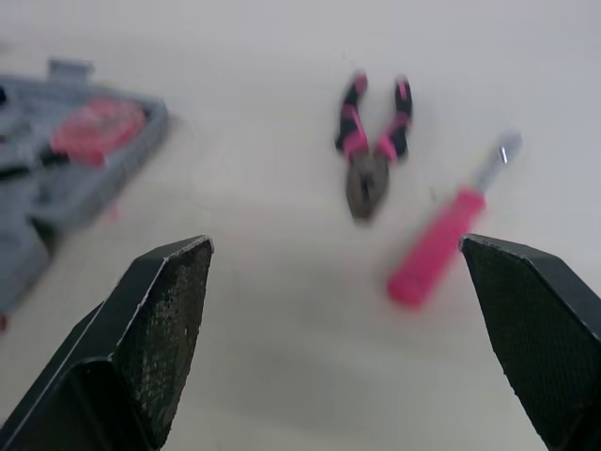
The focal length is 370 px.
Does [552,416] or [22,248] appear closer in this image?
[552,416]

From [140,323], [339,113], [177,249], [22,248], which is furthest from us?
[339,113]

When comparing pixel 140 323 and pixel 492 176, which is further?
pixel 492 176

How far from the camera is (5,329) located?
0.18 metres

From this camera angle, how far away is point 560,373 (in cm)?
6.3

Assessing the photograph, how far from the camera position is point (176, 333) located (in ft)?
0.24

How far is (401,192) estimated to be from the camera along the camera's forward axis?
0.779 ft

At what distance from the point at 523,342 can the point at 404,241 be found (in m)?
0.14

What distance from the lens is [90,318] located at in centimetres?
6.0

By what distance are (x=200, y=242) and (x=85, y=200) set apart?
0.548ft

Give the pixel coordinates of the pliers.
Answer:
(367,174)

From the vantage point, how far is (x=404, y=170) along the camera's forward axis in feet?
0.82

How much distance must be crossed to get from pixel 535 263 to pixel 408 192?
16.8 centimetres

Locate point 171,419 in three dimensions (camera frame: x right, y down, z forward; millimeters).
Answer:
(-25, 38, 70)

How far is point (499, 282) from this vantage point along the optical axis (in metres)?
0.08

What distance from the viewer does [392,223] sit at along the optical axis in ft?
0.72

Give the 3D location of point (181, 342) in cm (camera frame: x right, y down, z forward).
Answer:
(-2.5, 2.5, 7.6)

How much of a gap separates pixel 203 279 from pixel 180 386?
0.03 meters
